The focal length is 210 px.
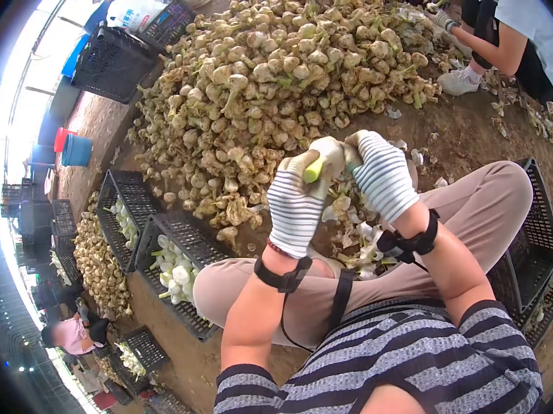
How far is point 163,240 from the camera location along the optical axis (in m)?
0.763

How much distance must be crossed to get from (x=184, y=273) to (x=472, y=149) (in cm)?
115.2

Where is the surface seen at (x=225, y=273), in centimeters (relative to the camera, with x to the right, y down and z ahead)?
(-9.2, 11.9, 36.1)

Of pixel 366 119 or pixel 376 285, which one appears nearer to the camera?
pixel 376 285

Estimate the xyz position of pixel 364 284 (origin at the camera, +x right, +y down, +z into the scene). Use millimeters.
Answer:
(186, 166, 401)

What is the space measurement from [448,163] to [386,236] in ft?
1.864

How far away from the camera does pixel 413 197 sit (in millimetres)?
238

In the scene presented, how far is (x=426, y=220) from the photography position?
0.231 meters

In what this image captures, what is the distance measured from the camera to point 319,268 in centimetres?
60.1

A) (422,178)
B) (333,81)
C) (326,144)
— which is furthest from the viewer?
(422,178)

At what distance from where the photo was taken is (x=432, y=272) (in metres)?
0.250

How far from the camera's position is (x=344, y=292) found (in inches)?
15.52

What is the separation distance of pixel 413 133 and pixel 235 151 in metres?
0.605

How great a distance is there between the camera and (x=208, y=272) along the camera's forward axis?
366 millimetres

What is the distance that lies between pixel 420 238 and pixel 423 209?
4.1 cm

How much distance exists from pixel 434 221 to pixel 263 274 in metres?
0.263

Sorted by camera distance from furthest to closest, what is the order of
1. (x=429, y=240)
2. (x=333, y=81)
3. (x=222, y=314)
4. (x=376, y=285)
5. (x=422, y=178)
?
(x=422, y=178) → (x=333, y=81) → (x=376, y=285) → (x=222, y=314) → (x=429, y=240)

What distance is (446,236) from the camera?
0.223m

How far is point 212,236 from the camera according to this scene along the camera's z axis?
869 mm

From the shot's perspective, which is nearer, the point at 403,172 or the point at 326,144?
the point at 403,172

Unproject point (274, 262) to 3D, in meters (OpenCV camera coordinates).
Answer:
(-0.004, 0.079, 0.295)

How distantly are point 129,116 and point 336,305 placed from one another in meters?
1.381

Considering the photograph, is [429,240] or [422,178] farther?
[422,178]
